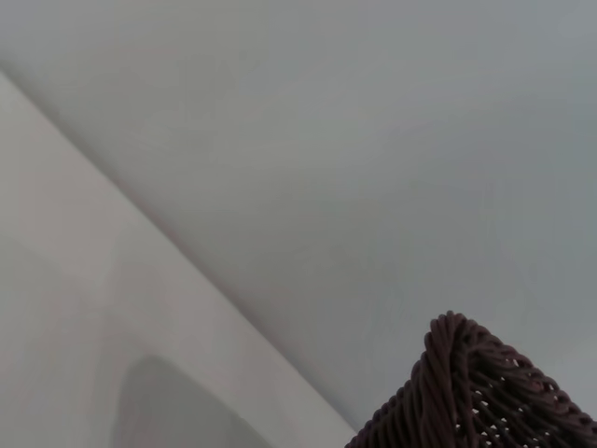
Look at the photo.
which nearer the point at (303, 343) vs the point at (273, 427)	point at (273, 427)
the point at (386, 294) depth value (cm)	46.3
the point at (303, 343) ↔ the point at (191, 301) distance (cm)	13.8
